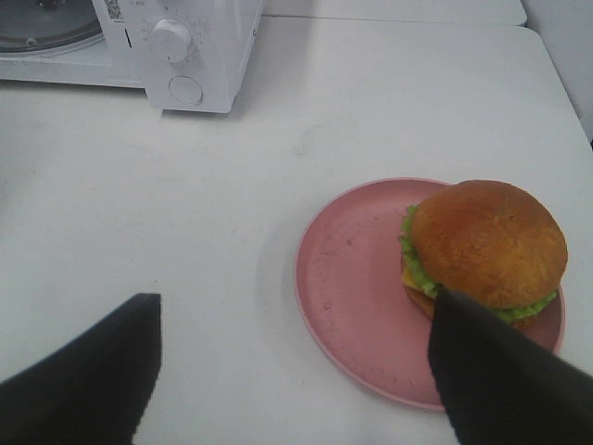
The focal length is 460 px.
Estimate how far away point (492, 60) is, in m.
0.612
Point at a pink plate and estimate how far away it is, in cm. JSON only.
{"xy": [369, 328], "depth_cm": 36.6}
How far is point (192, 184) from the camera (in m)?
0.475
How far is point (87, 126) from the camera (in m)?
0.535
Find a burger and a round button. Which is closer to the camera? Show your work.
Burger: pixel (483, 240), depth ≈ 30.0 cm
Round button: pixel (171, 42), depth ≈ 43.8 cm
Compare the depths: 30.0 < 43.8
Closer: burger
